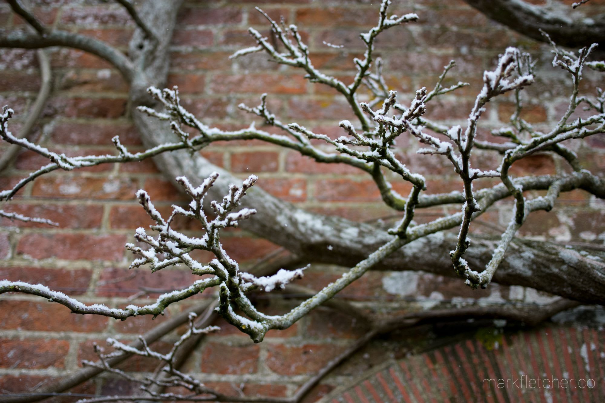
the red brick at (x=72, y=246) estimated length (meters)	0.21
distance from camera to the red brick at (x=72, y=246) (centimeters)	120
